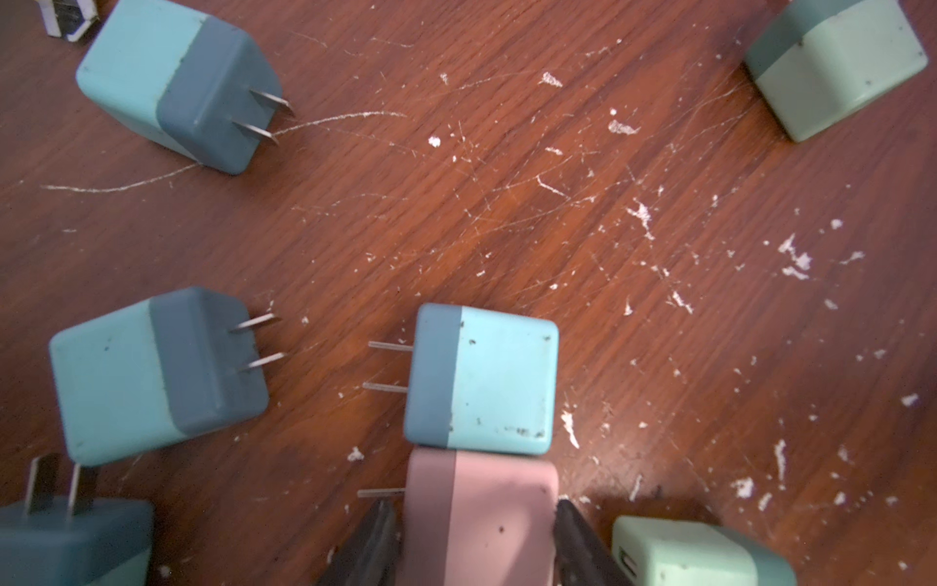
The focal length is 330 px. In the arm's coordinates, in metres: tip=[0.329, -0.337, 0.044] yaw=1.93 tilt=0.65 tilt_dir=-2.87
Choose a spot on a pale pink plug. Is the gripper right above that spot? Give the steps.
Pale pink plug: pixel (477, 512)
Where the gripper would land: (469, 505)
Error right in the picture ≈ 0.002 m
Error up in the picture ≈ 0.002 m
Picture right, in the arm's axes = (cos(yaw), sin(yaw)) = (cos(1.93), sin(1.93)) = (-0.352, 0.936)
Picture up, in the arm's axes = (-sin(yaw), cos(yaw)) = (-0.936, -0.352)
Move = error right * picture right + error up * picture up = 0.002 * (-0.352, 0.936) + 0.002 * (-0.936, -0.352) = (-0.003, 0.001) m
Goal = tip + move = (0.329, -0.337) + (-0.003, 0.001) = (0.326, -0.336) m
Distance to move = sqrt((-0.003)^2 + 0.001^2) = 0.003 m
Lined up (within 0.02 m)? 0.003 < 0.02, so yes
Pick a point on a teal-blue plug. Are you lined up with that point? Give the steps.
Teal-blue plug: pixel (481, 378)
Where the gripper would land: (469, 505)
Error right in the picture ≈ 0.004 m
Error up in the picture ≈ 0.034 m
Picture right, in the arm's axes = (cos(yaw), sin(yaw)) = (cos(1.93), sin(1.93)) = (-0.352, 0.936)
Picture up, in the arm's axes = (-sin(yaw), cos(yaw)) = (-0.936, -0.352)
Move = error right * picture right + error up * picture up = 0.004 * (-0.352, 0.936) + 0.034 * (-0.936, -0.352) = (-0.033, -0.008) m
Goal = tip + move = (0.329, -0.337) + (-0.033, -0.008) = (0.296, -0.345) m
Distance to move = sqrt((-0.033)^2 + (-0.008)^2) = 0.034 m
Lined up (within 0.02 m)? 0.034 >= 0.02, so no
